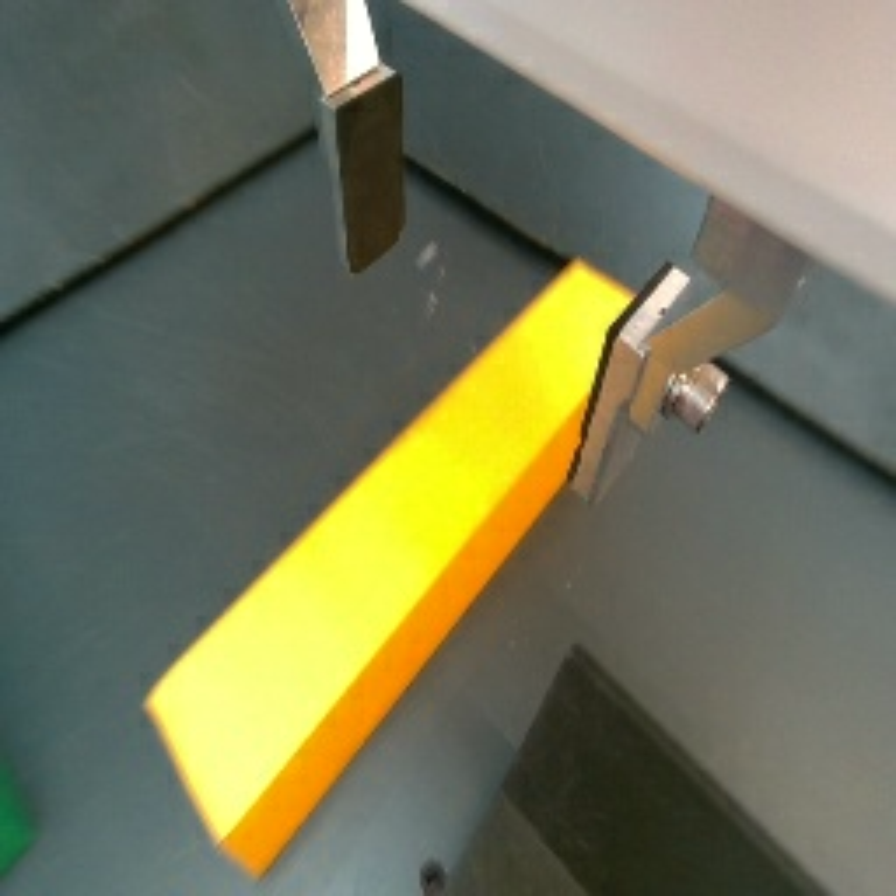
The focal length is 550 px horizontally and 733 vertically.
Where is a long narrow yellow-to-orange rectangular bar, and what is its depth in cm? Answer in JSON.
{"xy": [267, 712], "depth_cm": 14.1}
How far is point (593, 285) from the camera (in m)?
0.23
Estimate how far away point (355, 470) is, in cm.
22.5
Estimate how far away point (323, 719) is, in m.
0.14
